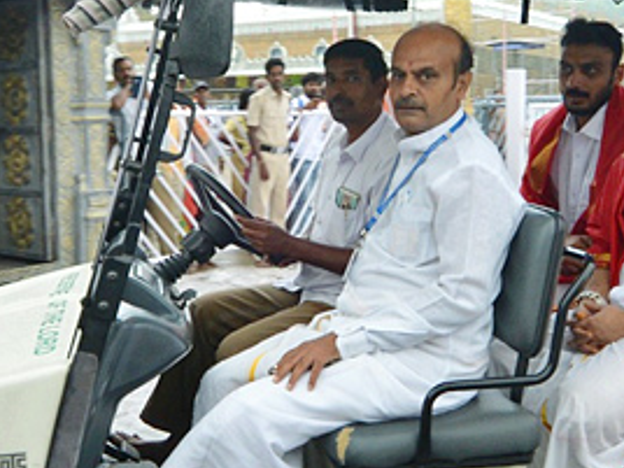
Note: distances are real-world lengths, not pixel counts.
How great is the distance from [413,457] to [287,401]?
352mm

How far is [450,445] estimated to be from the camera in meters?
2.80

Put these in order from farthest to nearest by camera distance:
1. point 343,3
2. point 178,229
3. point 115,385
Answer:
1. point 178,229
2. point 343,3
3. point 115,385

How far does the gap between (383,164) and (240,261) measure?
8.18 m

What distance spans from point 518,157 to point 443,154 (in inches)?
379

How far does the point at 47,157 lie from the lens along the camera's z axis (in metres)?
9.70

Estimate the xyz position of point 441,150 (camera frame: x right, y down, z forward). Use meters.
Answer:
(0.37, -0.24, 3.19)

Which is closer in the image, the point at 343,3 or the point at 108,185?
the point at 343,3

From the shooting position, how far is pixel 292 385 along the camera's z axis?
2.92 meters

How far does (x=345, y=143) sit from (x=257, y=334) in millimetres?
848

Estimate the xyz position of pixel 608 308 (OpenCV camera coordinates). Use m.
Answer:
(0.86, 0.22, 3.21)

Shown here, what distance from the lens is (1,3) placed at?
985 cm

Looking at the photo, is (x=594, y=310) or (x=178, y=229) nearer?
(x=594, y=310)

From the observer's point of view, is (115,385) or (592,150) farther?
(592,150)

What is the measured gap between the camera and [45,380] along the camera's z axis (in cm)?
266

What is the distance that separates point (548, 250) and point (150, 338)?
1.08 metres

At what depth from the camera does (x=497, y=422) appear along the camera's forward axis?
2852 millimetres

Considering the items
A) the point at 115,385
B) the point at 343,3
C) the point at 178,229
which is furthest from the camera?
the point at 178,229

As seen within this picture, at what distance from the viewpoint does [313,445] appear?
3279 millimetres

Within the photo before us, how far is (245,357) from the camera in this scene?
11.2 ft

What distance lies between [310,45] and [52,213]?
28940mm

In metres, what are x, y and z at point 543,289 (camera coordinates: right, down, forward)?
(0.63, 0.15, 3.03)

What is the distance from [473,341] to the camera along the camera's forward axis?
3.10 m
